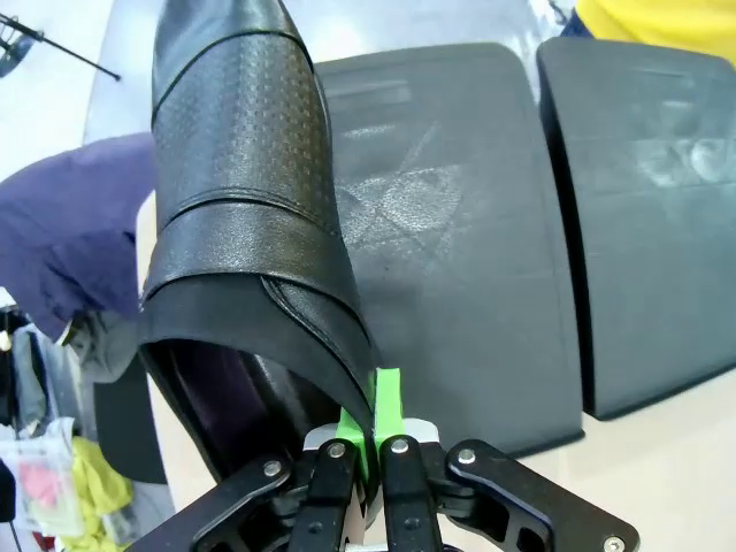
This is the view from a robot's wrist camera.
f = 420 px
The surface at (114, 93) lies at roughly 1.451 metres from the camera.
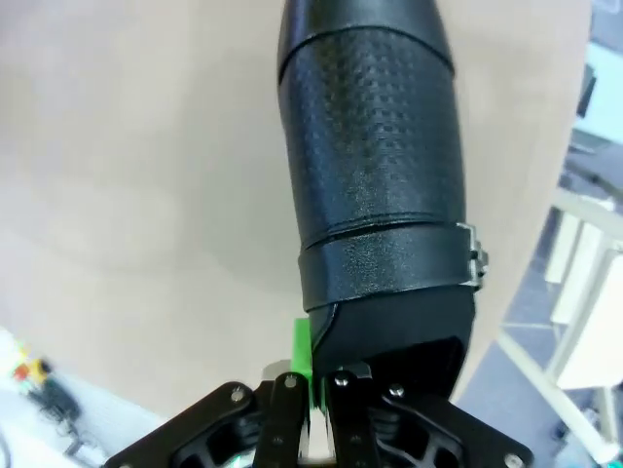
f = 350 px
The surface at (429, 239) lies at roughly 0.110 metres from the camera.
